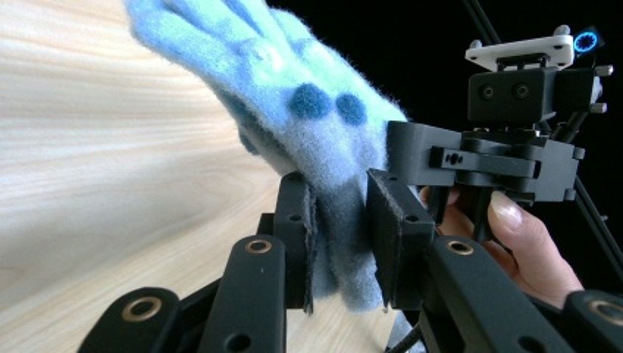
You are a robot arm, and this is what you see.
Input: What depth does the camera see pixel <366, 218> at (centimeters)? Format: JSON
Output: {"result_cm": 10.0}
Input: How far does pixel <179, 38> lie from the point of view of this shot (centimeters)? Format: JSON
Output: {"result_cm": 10.2}
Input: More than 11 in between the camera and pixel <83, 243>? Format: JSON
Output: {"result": false}
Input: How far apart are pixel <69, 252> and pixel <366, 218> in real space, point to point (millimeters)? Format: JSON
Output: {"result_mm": 161}
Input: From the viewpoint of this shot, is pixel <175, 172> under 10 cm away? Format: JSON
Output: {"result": false}
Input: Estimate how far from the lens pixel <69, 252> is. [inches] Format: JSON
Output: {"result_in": 6.5}
